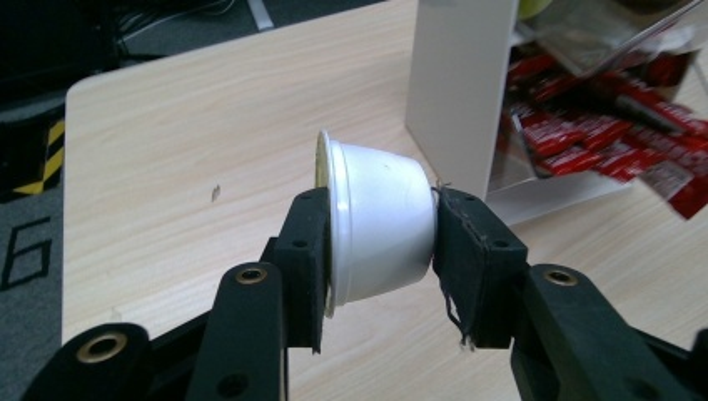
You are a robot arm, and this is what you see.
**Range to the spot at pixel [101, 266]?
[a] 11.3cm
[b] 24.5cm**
b

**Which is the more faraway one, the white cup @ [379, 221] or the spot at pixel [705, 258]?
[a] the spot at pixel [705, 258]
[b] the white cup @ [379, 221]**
a

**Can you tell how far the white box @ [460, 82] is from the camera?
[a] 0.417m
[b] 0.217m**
b

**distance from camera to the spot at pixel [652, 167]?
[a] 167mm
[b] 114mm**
a

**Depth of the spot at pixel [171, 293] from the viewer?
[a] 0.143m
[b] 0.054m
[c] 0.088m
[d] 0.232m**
d

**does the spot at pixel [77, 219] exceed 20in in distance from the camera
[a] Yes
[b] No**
b

